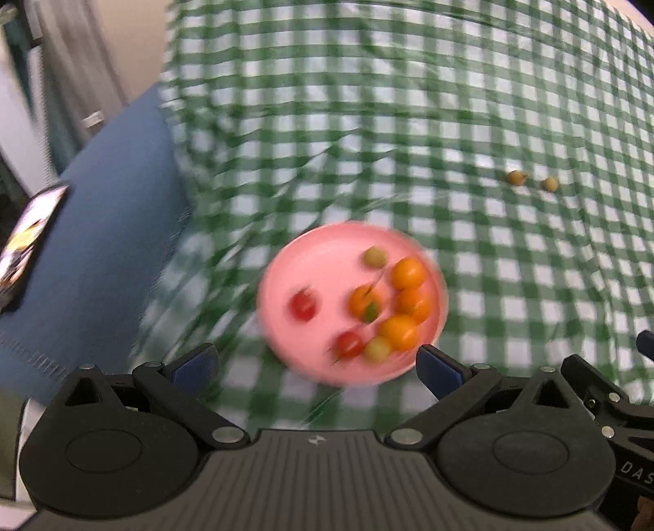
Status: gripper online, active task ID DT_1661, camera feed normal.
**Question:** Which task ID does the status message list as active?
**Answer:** The active task ID is DT_1661.

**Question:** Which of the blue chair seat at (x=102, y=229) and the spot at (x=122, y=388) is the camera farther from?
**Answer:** The blue chair seat at (x=102, y=229).

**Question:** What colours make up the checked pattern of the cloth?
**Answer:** Green and white

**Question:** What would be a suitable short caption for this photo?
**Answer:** Small fruits on a pink plate

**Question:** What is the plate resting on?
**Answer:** The plate is resting on a checked cloth.

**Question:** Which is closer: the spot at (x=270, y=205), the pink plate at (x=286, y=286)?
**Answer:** The pink plate at (x=286, y=286).

